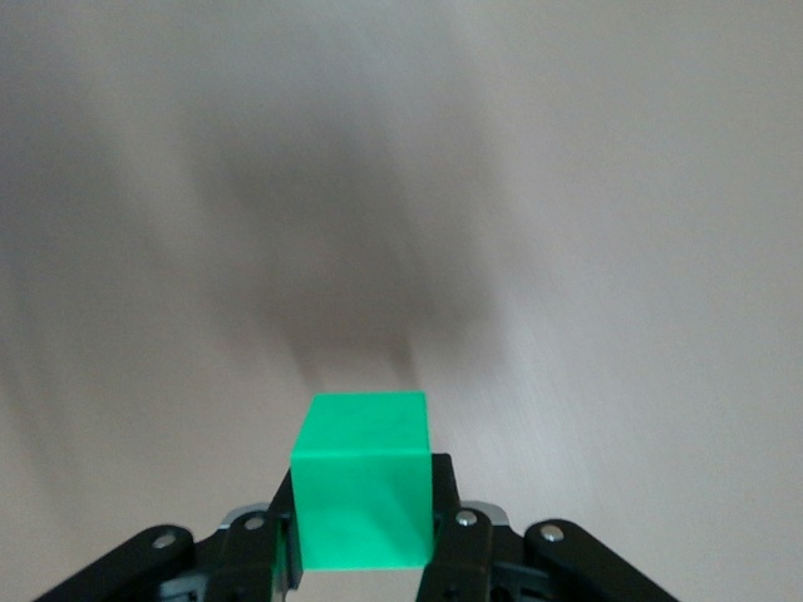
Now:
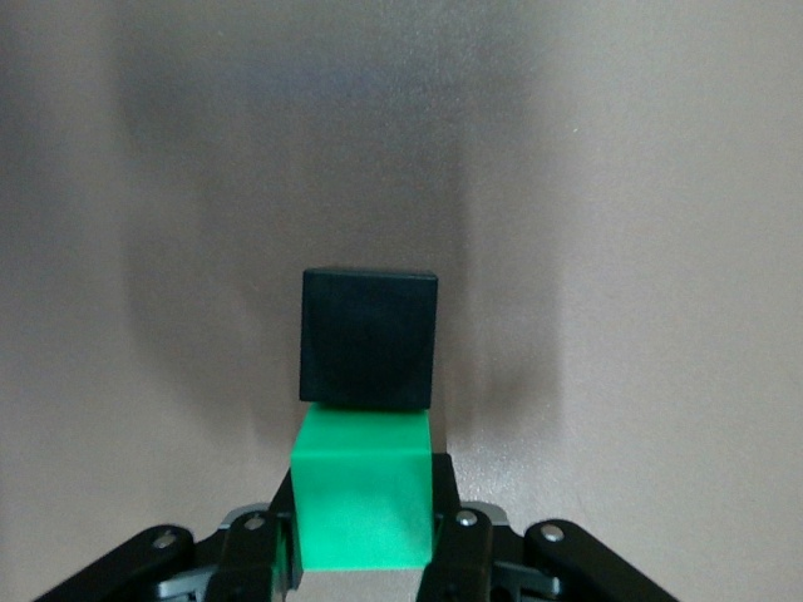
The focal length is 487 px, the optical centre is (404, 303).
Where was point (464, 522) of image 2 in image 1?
on the gripper
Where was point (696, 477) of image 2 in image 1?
out of view
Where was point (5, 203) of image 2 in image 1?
out of view
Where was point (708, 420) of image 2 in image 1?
out of view
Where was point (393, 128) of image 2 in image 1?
out of view
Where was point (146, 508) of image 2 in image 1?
[30, 56]
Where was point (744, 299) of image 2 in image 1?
out of view
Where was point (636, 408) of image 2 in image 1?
out of view
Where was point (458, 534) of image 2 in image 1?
on the gripper
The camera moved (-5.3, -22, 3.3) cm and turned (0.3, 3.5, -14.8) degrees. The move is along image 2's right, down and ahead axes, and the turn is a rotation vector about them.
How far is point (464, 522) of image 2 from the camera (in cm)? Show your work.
Same point in image 1: it moves with the camera, so can't triangulate
Depth ≈ 11.4 cm
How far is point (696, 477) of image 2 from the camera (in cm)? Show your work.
Same point in image 1: out of view, so can't triangulate
Depth ≈ 16.5 cm
